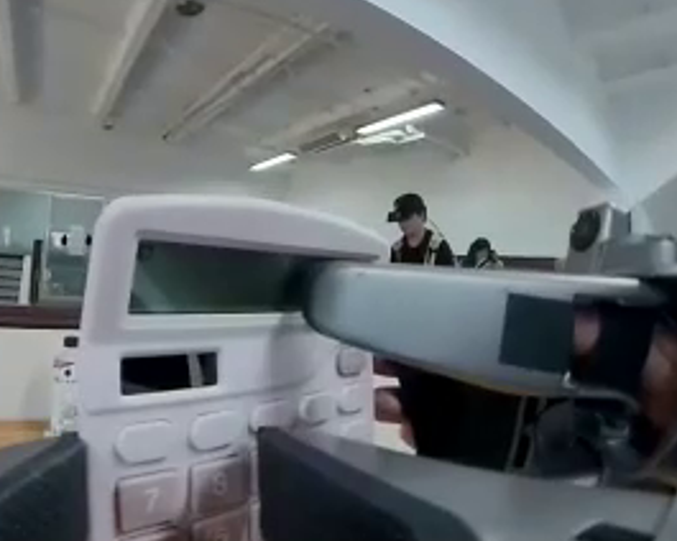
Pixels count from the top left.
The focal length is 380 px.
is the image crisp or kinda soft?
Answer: It's fairly soft and blurry, with little fine detail.
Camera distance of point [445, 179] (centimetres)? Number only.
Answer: 520
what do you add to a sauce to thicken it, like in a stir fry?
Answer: A cornstarch slurry
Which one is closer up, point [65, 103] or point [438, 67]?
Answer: point [438, 67]
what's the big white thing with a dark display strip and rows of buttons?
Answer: It's a calculator.
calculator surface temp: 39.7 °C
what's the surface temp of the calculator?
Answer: The calculator's surface temp is 39.7 °C.
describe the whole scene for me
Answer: A wrist or gripper camera view shows dark gripper jaws at the bottom edge and a white calculator close up, with a grey rounded device reaching in from the right. Behind it, a person in a dark cap and dark clothes stands in a white-walled room, with someone else partly visible further back. The ceiling has exposed beams and strip lights.
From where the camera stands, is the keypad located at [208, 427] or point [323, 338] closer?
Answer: keypad located at [208, 427]
